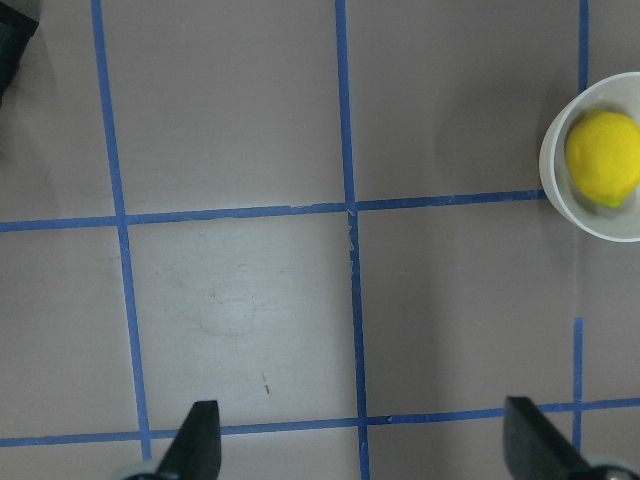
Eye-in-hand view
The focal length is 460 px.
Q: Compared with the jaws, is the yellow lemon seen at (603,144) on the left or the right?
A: right
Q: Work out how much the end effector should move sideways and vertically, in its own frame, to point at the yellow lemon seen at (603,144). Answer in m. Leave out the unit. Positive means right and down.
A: [0.242, -0.116]
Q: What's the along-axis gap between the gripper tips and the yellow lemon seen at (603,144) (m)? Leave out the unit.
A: 0.279
